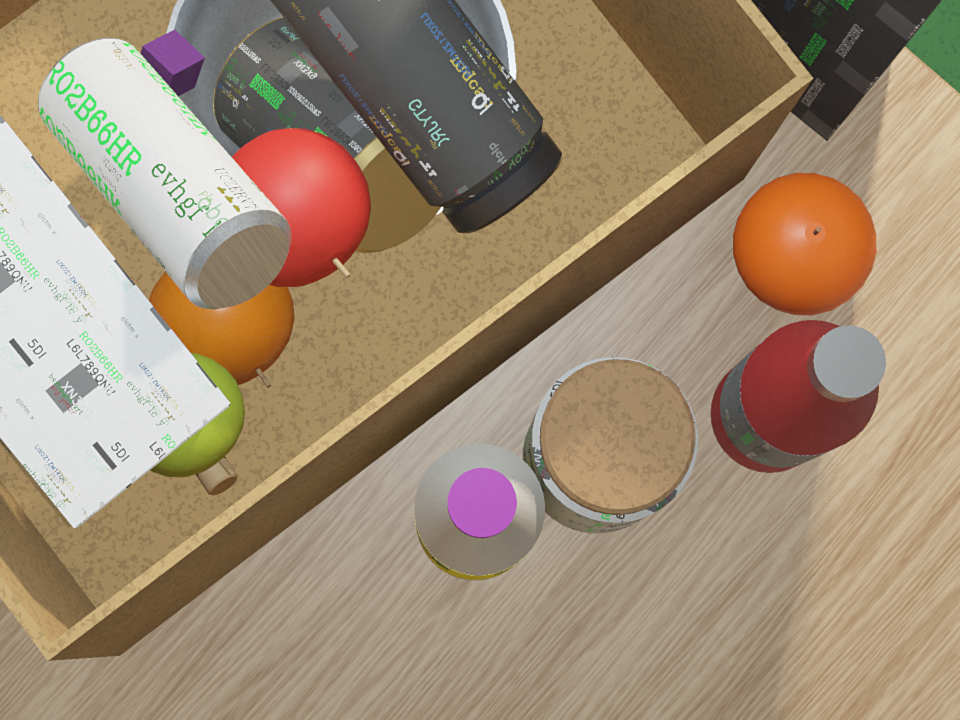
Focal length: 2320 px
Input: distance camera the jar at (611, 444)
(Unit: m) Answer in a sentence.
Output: Seen from the camera, the jar at (611, 444) lies at a depth of 1.036 meters.
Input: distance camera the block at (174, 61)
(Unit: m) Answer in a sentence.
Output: Seen from the camera, the block at (174, 61) lies at a depth of 1.115 meters.
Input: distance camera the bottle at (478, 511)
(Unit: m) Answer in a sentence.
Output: Seen from the camera, the bottle at (478, 511) lies at a depth of 1.000 meters.
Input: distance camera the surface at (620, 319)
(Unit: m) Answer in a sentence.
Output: Seen from the camera, the surface at (620, 319) lies at a depth of 1.188 meters.
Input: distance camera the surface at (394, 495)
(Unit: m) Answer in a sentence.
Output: Seen from the camera, the surface at (394, 495) lies at a depth of 1.175 meters.
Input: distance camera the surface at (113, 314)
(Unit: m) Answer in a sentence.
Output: Seen from the camera, the surface at (113, 314) lies at a depth of 0.983 meters.
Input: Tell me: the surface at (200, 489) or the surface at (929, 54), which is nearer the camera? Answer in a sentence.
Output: Between the surface at (200, 489) and the surface at (929, 54), the one more in the foreground is the surface at (200, 489).
